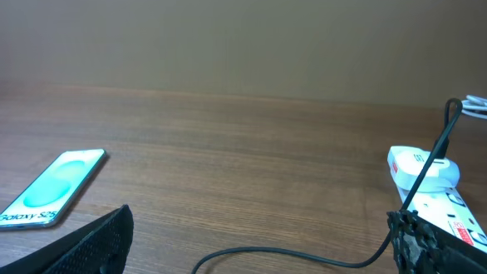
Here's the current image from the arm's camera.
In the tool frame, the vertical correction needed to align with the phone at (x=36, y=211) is 155 millimeters down.
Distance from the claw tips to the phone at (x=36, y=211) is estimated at 356 millimeters.
